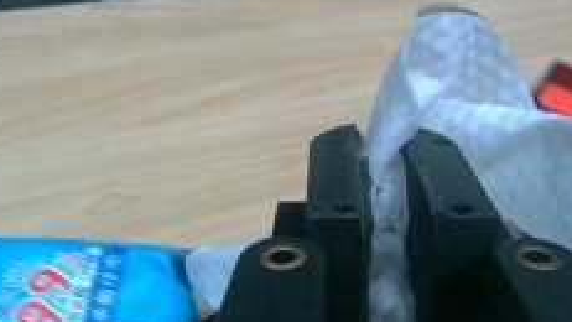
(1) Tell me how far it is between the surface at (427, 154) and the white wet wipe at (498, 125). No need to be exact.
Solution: ~2 cm
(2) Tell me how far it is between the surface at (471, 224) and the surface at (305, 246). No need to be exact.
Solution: ~2 cm
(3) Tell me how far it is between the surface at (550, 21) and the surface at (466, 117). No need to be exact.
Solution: ~33 cm
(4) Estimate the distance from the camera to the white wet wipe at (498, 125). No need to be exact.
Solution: ~10 cm
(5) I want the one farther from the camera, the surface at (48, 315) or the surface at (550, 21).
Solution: The surface at (550, 21)
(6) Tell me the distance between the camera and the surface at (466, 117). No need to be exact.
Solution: ~10 cm
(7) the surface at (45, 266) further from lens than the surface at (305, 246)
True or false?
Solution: True
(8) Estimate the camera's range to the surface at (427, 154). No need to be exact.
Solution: ~9 cm
